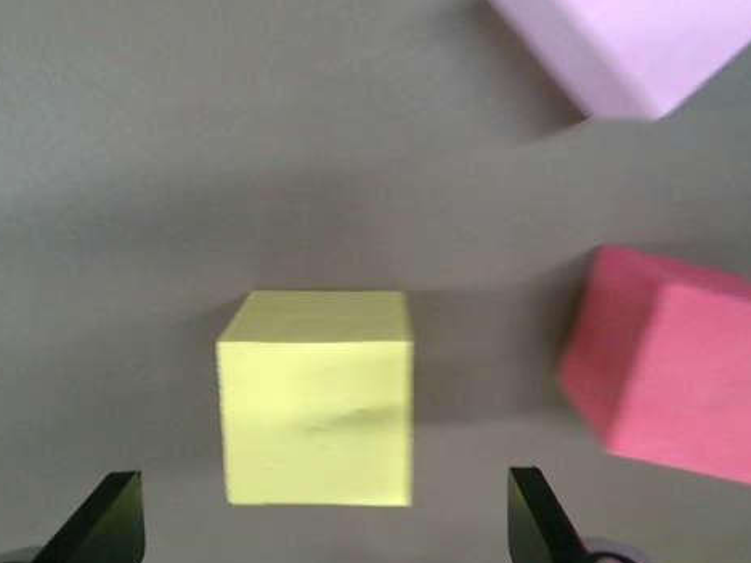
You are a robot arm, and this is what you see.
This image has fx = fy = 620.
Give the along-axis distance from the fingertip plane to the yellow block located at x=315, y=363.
0.039 m.
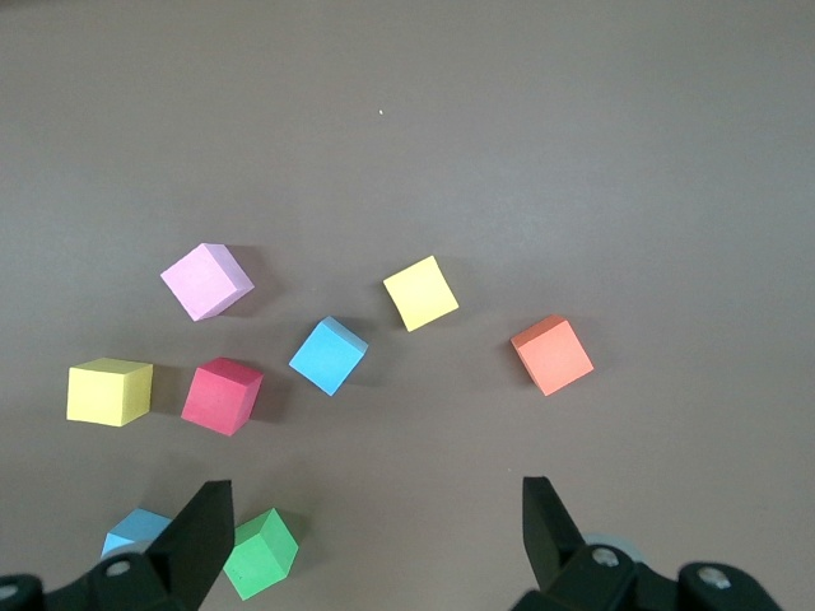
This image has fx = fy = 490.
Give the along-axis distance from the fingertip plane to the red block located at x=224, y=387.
0.373 m.
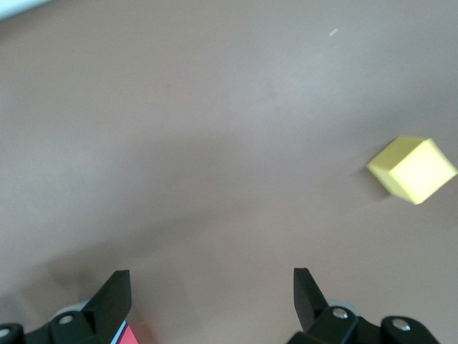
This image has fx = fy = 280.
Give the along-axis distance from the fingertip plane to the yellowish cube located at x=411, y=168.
0.190 m.
